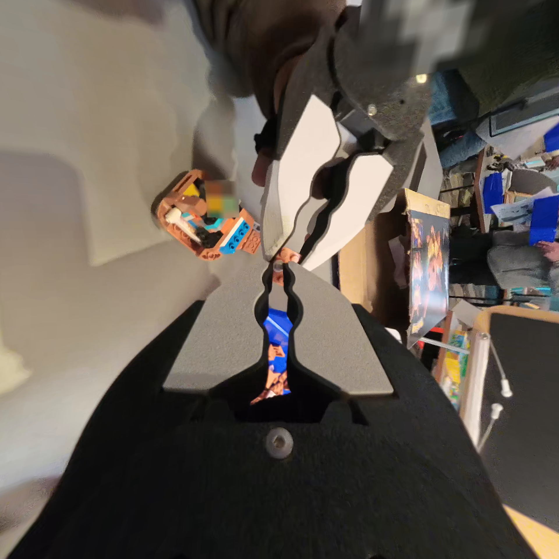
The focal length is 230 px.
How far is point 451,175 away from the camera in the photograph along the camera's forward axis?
3.33 meters

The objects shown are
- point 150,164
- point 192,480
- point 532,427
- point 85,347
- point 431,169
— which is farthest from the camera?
point 431,169

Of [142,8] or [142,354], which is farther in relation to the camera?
[142,8]

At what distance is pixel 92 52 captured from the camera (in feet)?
0.54

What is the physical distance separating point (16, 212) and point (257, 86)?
0.19 m

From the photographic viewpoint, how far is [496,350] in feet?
1.33

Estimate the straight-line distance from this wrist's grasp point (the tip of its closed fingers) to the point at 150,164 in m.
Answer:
0.14

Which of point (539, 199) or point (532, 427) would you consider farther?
point (539, 199)

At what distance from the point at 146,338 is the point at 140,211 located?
0.10 metres

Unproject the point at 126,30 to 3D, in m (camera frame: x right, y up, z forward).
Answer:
(-0.116, 0.189, 0.178)

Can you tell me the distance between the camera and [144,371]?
2.67 inches

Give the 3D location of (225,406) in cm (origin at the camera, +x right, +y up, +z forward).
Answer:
(-1.4, -3.2, 5.9)

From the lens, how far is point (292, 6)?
0.523ft

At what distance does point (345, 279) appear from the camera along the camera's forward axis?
388 millimetres

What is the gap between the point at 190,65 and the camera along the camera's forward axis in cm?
21.1

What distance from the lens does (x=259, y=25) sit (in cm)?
17.2

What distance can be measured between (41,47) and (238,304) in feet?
0.70

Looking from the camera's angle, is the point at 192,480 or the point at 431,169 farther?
the point at 431,169

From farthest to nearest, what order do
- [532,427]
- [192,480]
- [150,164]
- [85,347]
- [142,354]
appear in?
[532,427] → [150,164] → [85,347] → [142,354] → [192,480]

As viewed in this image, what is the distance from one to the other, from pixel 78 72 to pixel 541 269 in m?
2.37

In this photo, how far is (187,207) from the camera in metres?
0.17

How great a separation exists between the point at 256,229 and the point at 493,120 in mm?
2083

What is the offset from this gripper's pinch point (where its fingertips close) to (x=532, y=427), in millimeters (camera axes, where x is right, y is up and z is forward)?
(375, -228, 202)

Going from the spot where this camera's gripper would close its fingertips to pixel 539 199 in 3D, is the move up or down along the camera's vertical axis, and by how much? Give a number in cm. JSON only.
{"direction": "up", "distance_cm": 57.3}

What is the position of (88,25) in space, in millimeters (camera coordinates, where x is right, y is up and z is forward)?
(-133, 177, 163)

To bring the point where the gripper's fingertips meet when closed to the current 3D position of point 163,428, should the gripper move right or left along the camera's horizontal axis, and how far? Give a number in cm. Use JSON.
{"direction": "left", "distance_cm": 2.7}

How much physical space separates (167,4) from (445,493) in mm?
335
